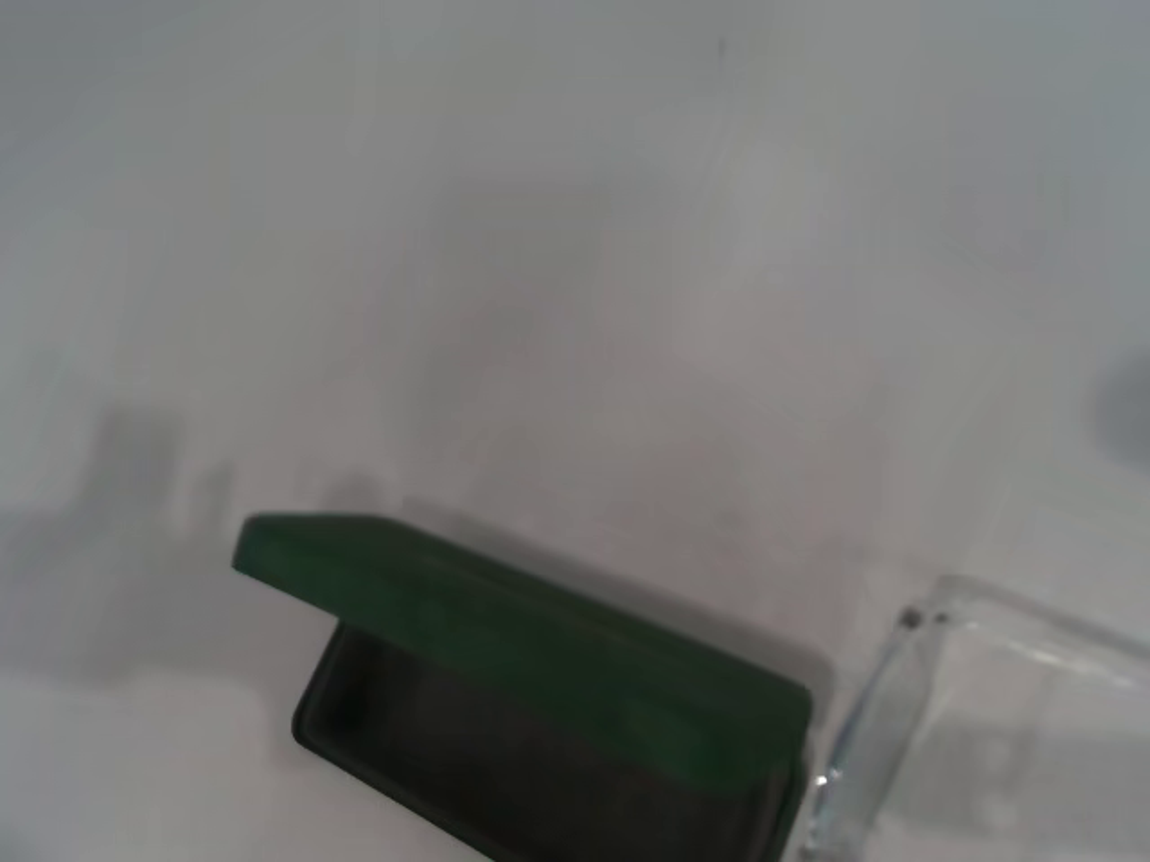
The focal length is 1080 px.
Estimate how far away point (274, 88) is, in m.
0.497
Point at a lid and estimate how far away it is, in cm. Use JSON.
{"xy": [665, 701], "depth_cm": 24.1}
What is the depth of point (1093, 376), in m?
0.298
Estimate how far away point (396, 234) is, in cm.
43.0
